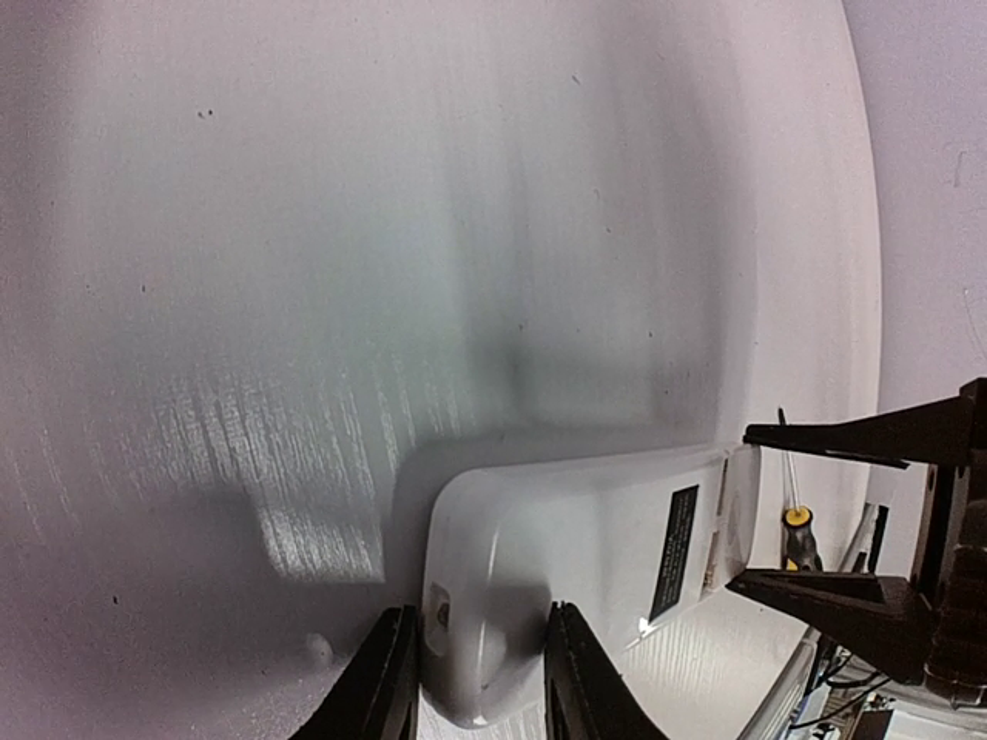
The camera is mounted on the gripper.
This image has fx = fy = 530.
Query: Would the black-and-yellow plastic-handled screwdriver at x=799, y=554 remain out ahead of the end effector after it moves 9 cm forward? (Y/N)
Result: Y.
Query: Must the end effector translate rightward to align with the black-and-yellow plastic-handled screwdriver at x=799, y=554? (Y/N)
Result: Y.
